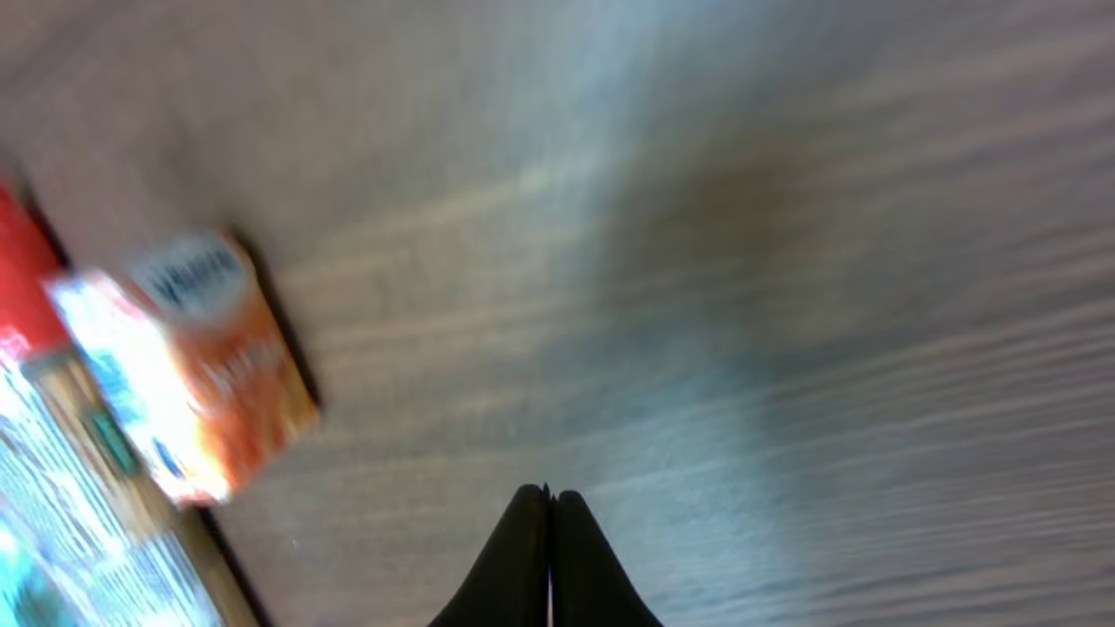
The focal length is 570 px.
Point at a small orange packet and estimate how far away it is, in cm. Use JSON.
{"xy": [171, 324], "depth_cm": 15.6}
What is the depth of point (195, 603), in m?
0.241
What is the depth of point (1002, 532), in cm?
17.7
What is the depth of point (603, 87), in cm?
15.7
